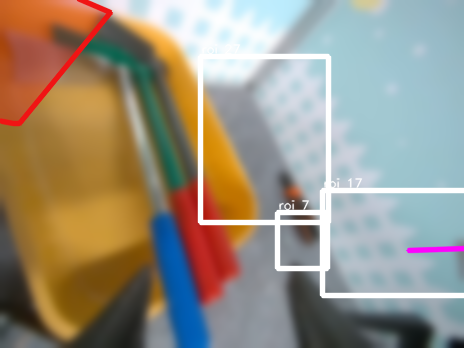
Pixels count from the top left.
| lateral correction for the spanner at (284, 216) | right |
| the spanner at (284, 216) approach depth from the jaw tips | 10.7 inches |
